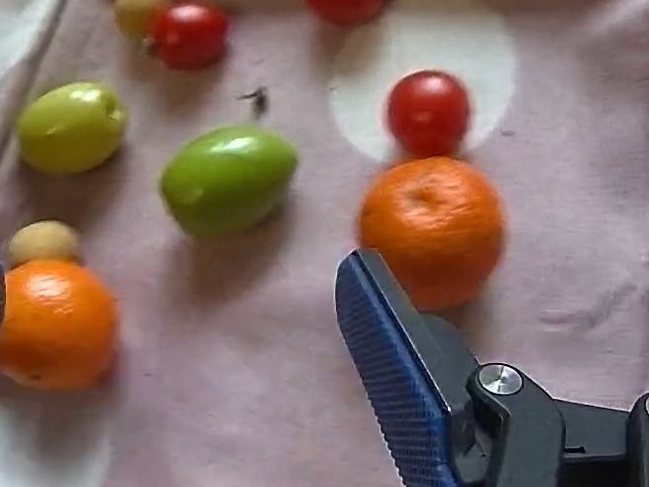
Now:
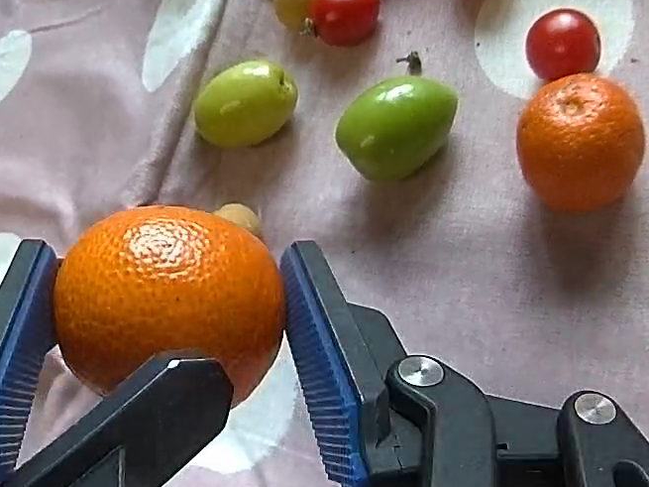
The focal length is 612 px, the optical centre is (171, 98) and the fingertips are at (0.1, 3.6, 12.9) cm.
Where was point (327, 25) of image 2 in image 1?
[167, 47]
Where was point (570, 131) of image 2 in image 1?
[417, 234]
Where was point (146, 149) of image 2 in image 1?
out of view
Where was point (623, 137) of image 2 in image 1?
[478, 245]
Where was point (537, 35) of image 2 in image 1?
[400, 97]
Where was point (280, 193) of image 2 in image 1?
[104, 232]
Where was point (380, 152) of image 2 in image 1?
[207, 210]
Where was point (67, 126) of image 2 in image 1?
out of view
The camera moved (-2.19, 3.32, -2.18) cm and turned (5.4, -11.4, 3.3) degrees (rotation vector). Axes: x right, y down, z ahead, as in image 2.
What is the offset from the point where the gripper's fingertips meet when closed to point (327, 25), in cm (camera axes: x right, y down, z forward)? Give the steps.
In image 1: (167, 47)
Lens distortion: small
With the camera's turn undone = (167, 47) rotated by (-5.4, 11.4, -3.3) degrees = (289, 101)
Parallax in y = 101 − 25 = 76 px
Pixels from centre = 101 − 98 = 3 px
Depth = (focal length × move down − pixels from centre × move ahead) / parallax = (612 × 3.32 − 3 × (-2.18)) / 76 = (2031.84 − (-6.54)) / 76 = 2038.38 / 76 = 26.8 cm
Right of the camera ≈ 7.0 cm
Down from the camera ≈ -3.3 cm
From the fingertips = (right, down, depth) − fingertips = (7.0, -3.3, 26.8) − (0.1, 3.6, 12.9) = (6.9, -6.9, 13.9) cm
Between the fingers? no
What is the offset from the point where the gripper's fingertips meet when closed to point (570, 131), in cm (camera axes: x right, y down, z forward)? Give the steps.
In image 1: (417, 234)
Lens distortion: noticeable, but triangulation still works here
With the camera's turn undone = (417, 234) rotated by (-5.4, 11.4, -3.3) degrees = (593, 295)
Parallax in y = 295 − 131 = 164 px
Pixels from centre = 295 − 98 = 197 px
Depth = (focal length × move down − pixels from centre × move ahead) / parallax = (612 × 3.32 − 197 × (-2.18)) / 164 = (2031.84 − (-429.46)) / 164 = 2461.3 / 164 = 15.0 cm
Right of the camera ≈ 11.6 cm
Down from the camera ≈ 1.0 cm
From the fingertips = (right, down, depth) − fingertips = (11.6, 1.0, 15.0) − (0.1, 3.6, 12.9) = (11.5, -2.6, 2.1) cm
Between the fingers? no
